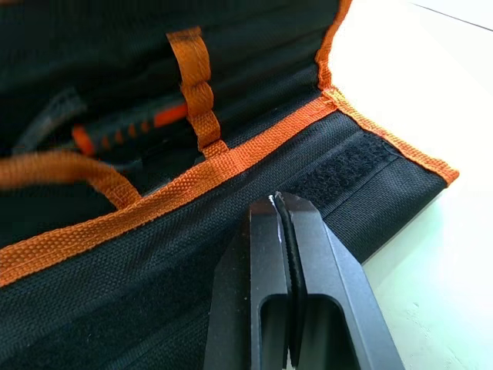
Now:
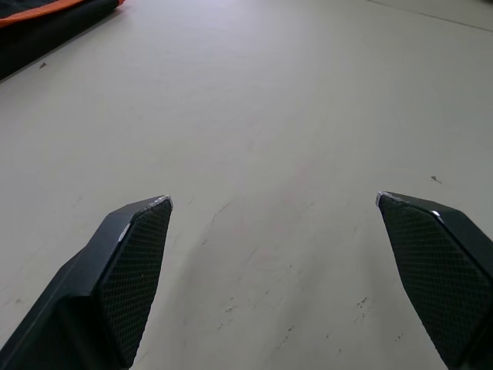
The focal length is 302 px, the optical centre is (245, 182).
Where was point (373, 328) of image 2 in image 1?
out of view
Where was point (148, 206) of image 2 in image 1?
on the gripper
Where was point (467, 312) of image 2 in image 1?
on the gripper
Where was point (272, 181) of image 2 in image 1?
out of view
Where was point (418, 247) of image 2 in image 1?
on the gripper
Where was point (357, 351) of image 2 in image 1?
out of view
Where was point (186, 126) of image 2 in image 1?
out of view
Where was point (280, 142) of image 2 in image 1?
out of view
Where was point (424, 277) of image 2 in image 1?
on the gripper
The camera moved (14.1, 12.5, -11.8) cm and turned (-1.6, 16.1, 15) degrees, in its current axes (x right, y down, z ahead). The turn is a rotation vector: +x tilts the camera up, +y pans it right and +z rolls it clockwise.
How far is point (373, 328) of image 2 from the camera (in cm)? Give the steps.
Match in image 1: out of view, so can't triangulate
Depth by eye ~ 9.9 cm
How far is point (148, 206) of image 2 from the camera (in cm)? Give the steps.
Match in image 1: it moves with the camera, so can't triangulate
Depth by eye ~ 8.2 cm
